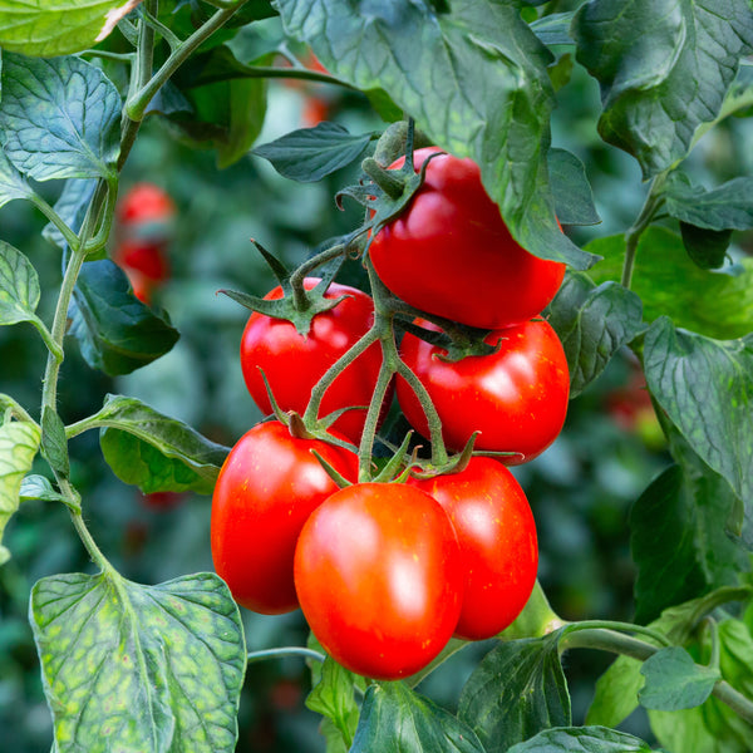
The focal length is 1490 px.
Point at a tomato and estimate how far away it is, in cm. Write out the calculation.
Pixel: (380, 579)
Edge pixels: (368, 483), (393, 677)
Size in pixels = sqrt((393 - 368)^2 + (677 - 483)^2) = 196 px
Physical size: about 6.1 cm
Distance = focal length * physical size / size in pixels = 1490 * 6.1 / 196 = 46.4 cm
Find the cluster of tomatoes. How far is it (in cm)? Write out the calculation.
Pixel: (423, 510)
Edge pixels: (333, 656), (476, 167)
Size in pixels = sqrt((476 - 333)^2 + (656 - 167)^2) = 509 px
Physical size: about 17.0 cm
Distance = focal length * physical size / size in pixels = 1490 * 17.0 / 509 = 49.8 cm
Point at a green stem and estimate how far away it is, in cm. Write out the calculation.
Pixel: (399, 367)
Edge pixels: (367, 256), (444, 462)
Size in pixels = sqrt((444 - 367)^2 + (462 - 256)^2) = 220 px
Physical size: about 7.4 cm
Distance = focal length * physical size / size in pixels = 1490 * 7.4 / 220 = 50.1 cm
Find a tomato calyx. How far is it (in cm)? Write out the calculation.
Pixel: (387, 181)
Edge pixels: (364, 251), (412, 119)
Size in pixels = sqrt((412 - 364)^2 + (251 - 119)^2) = 140 px
Physical size: about 4.5 cm
Distance = focal length * physical size / size in pixels = 1490 * 4.5 / 140 = 47.9 cm
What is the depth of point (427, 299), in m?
0.49
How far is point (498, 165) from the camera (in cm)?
42.3
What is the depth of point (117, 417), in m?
0.55
